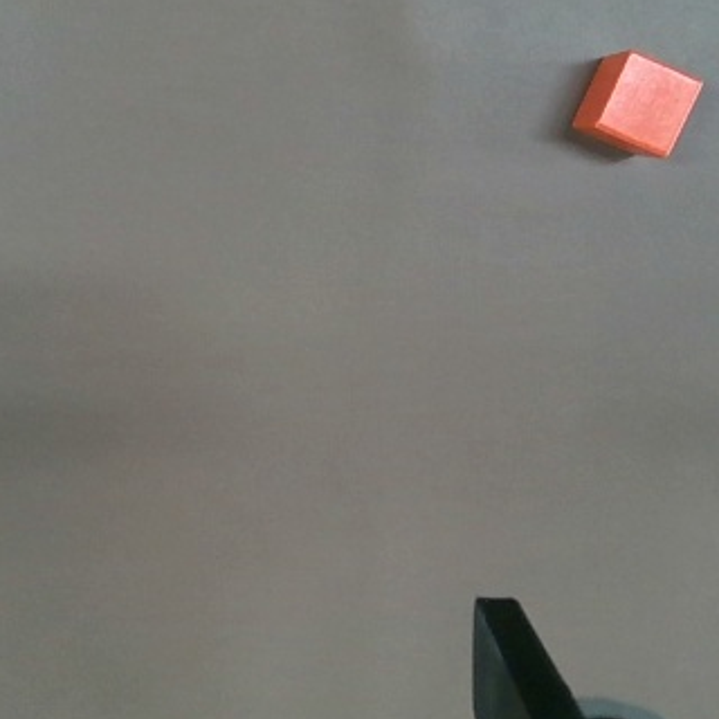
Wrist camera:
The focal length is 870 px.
Prompt: Hey, how wide's the small matte red block?
[A] 1.2 inches
[B] 2.3 inches
Response: B

Prompt: Could you estimate how far the small matte red block is from the camera?
[A] 20.3 inches
[B] 31.7 inches
Response: A

